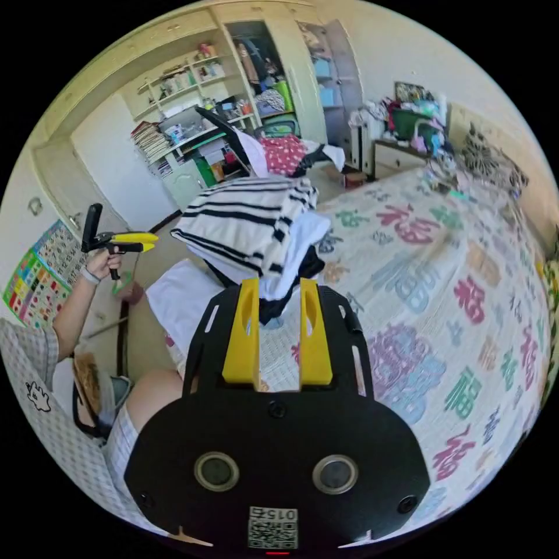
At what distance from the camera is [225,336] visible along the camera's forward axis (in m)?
0.074

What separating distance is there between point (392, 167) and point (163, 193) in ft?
8.679

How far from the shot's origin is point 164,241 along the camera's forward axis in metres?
1.668

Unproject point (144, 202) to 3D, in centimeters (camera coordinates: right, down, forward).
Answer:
(-187.2, -111.6, 160.5)

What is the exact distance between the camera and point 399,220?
12.00 inches

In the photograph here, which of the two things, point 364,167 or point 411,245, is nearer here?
point 411,245

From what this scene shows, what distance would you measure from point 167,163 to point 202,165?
409 mm

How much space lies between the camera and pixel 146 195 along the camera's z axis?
1.566 metres

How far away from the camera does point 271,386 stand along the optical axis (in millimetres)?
173

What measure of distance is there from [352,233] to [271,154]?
55.9 cm

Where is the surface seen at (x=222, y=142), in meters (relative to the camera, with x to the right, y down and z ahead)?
(-0.697, -1.656, 1.427)

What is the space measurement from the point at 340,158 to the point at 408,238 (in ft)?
2.081

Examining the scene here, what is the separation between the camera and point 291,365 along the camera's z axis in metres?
0.184

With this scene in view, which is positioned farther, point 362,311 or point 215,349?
point 362,311

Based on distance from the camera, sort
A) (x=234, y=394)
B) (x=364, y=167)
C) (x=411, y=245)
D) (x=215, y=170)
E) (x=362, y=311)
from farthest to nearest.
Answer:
1. (x=215, y=170)
2. (x=364, y=167)
3. (x=411, y=245)
4. (x=362, y=311)
5. (x=234, y=394)

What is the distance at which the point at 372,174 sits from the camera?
48.80 inches

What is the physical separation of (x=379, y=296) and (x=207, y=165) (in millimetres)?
2175

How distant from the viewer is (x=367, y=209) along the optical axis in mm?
354

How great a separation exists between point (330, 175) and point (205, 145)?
1.424 meters

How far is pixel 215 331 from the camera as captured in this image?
7.6 cm

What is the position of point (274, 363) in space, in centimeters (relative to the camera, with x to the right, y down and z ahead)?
(-0.9, 9.8, 18.9)

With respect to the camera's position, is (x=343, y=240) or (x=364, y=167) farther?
(x=364, y=167)

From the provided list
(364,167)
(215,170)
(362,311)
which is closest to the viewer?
(362,311)
